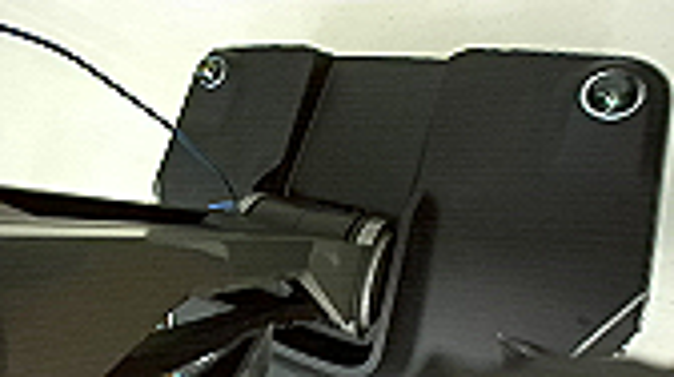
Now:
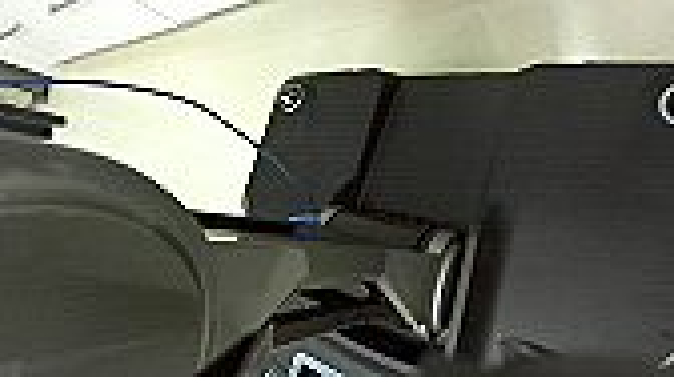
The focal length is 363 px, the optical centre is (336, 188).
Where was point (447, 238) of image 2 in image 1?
[379, 226]
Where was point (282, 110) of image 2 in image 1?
[203, 85]
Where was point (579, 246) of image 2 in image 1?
[505, 235]
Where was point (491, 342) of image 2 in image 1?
[420, 335]
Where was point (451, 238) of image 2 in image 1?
[383, 226]
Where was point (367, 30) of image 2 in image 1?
[298, 3]
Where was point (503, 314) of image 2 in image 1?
[433, 307]
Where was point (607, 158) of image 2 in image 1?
[533, 147]
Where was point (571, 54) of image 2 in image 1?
[500, 40]
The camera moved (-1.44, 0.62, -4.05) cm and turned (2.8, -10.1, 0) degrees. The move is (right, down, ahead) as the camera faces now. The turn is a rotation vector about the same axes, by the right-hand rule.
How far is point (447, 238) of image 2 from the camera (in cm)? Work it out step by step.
Match in image 1: (379, 226)
Lens distortion: small
Corrected for the turn = (379, 226) rotated by (-2.8, 10.1, 0) degrees = (447, 246)
Parallax in y = 246 − 238 = 8 px, too small to triangulate
Depth by eye ≈ 38.7 cm
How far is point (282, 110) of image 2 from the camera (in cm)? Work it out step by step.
Match in image 1: (203, 85)
Lens distortion: small
Corrected for the turn = (203, 85) rotated by (-2.8, 10.1, 0) degrees = (273, 108)
Parallax in x = 273 − 282 = -9 px, too small to triangulate
Depth by eye ≈ 67.6 cm
